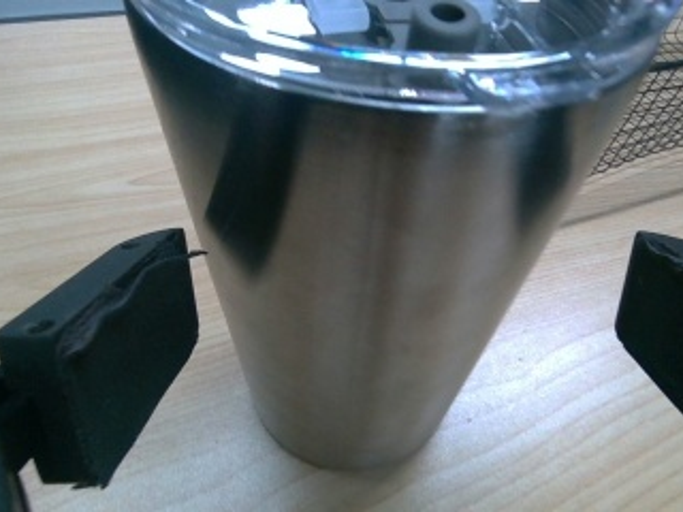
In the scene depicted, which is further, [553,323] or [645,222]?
[645,222]

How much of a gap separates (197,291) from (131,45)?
0.240 meters

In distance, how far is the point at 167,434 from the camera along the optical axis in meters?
0.186

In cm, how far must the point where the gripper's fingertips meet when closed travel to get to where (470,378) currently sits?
11.1

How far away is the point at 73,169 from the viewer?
0.276 m

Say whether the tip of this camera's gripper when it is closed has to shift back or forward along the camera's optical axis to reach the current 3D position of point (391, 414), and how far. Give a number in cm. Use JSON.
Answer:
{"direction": "forward", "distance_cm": 2.5}

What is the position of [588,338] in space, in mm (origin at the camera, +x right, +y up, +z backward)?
(119, -40, -214)

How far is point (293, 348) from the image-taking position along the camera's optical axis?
111mm

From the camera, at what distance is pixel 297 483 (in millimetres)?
175

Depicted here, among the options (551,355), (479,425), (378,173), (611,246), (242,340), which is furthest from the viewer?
(611,246)

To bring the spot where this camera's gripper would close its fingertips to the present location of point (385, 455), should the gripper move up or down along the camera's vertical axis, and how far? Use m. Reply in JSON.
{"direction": "down", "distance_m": 0.070}

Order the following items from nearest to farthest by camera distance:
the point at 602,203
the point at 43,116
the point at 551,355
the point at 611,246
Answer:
the point at 551,355 → the point at 611,246 → the point at 602,203 → the point at 43,116

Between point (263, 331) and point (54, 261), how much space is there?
17.3cm

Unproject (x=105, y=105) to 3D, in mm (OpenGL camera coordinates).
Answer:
(-154, 99, -315)

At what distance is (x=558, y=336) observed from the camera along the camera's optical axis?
214 mm

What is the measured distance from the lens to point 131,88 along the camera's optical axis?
329mm

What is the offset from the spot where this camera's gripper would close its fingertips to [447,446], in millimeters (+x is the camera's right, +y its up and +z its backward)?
(24, -75, -73)

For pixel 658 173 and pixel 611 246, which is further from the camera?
pixel 658 173

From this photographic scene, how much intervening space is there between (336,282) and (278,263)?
0.45 inches

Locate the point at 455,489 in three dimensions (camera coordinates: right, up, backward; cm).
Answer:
(4.4, -8.9, -17.3)

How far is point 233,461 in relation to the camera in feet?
0.589

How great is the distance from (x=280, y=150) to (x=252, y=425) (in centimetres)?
14.9

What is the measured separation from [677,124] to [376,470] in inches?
13.02

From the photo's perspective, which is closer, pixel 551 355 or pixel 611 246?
pixel 551 355

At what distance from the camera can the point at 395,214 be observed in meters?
0.072

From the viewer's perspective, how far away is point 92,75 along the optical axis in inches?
13.26
